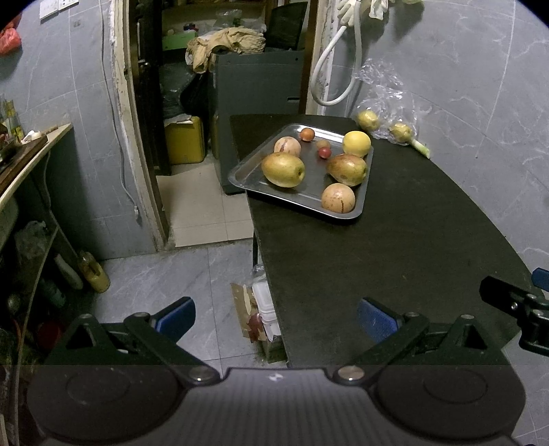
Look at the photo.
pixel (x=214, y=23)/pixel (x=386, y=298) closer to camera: pixel (x=386, y=298)
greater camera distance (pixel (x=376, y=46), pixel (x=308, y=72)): pixel (x=308, y=72)
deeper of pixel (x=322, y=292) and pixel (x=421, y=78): pixel (x=421, y=78)
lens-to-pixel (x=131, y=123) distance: 769 mm
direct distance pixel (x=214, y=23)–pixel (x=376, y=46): 1559 mm
